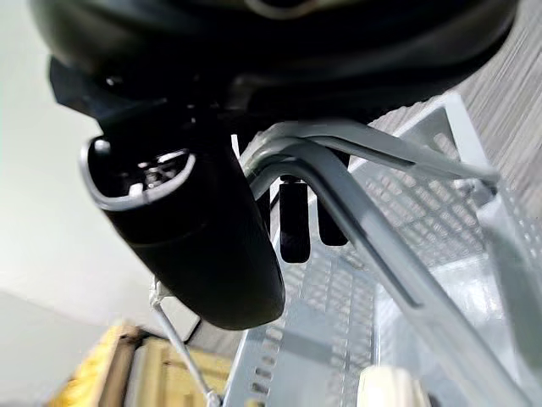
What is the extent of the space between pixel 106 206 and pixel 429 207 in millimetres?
291

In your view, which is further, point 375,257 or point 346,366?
point 346,366

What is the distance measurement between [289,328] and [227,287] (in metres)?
0.27

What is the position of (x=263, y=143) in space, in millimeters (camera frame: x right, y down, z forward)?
(-2, -19, 73)

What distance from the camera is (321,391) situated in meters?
0.27

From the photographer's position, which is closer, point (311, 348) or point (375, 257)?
point (375, 257)

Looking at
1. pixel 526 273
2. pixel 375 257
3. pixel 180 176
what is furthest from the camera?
pixel 526 273

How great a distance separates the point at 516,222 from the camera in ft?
0.54

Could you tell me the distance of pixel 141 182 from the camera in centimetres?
4.8

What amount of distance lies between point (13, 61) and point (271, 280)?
5.079 ft

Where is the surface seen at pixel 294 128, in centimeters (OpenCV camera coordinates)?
(0.6, -2.3, 6.9)

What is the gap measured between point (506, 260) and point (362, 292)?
0.720 feet

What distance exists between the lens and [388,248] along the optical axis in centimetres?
7.4

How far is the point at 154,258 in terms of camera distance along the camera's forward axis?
5.3 centimetres

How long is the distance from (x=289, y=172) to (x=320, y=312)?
0.963 ft

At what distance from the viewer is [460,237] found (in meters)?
0.27

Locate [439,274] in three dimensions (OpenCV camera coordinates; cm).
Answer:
(19.9, 7.4, 30.2)

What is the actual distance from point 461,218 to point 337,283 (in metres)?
0.17

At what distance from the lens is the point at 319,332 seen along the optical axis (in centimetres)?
30.9

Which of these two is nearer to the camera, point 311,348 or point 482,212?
point 482,212

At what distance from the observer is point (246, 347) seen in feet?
0.94

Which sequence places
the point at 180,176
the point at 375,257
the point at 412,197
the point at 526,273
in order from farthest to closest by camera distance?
the point at 412,197 → the point at 526,273 → the point at 375,257 → the point at 180,176

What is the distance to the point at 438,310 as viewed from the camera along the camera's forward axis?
7.7 centimetres
